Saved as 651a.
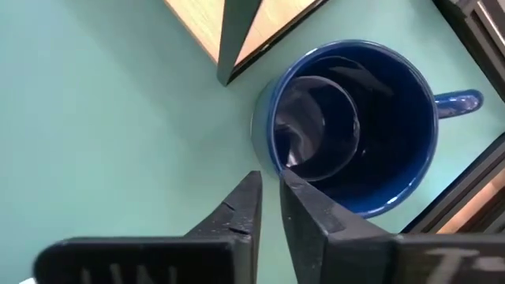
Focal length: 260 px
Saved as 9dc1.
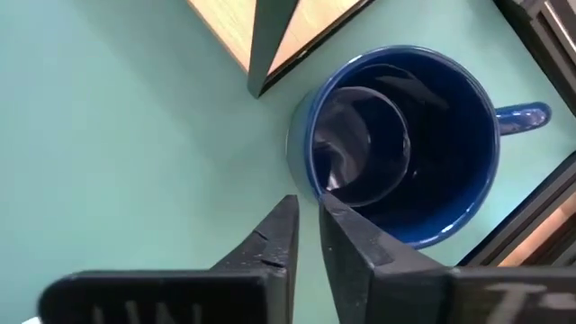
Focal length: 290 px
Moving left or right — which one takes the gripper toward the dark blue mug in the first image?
Right.

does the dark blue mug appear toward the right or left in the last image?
Right.

